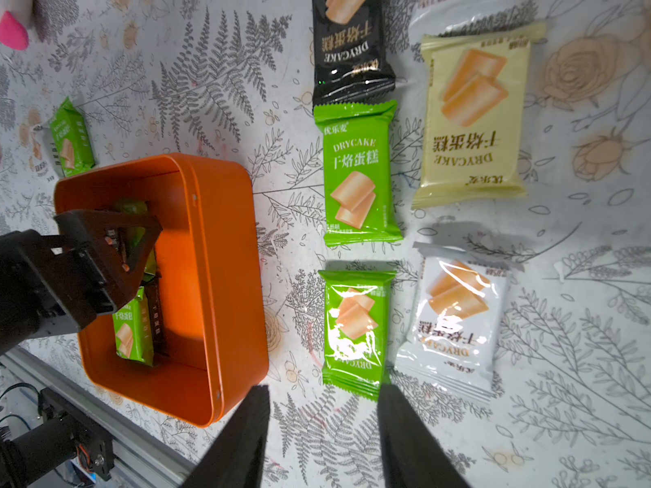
How do point (411, 427) and point (341, 466) compare, which is closer to the camera?
(A) point (411, 427)
(B) point (341, 466)
Answer: (A) point (411, 427)
In this picture, how far from the camera is point (531, 103)?
(A) 0.074m
(B) 0.138m
(C) 0.040m
(D) 0.256m
Answer: (B) 0.138m
Camera distance of point (529, 394)?
(A) 0.155m
(B) 0.254m
Answer: (A) 0.155m
Of point (313, 443) and point (531, 269), which one is farther from the camera?
(A) point (531, 269)
(B) point (313, 443)
Answer: (B) point (313, 443)
Please tell me the depth of point (256, 349) as seen from the camera.
(A) 0.101m
(B) 0.221m
Answer: (B) 0.221m
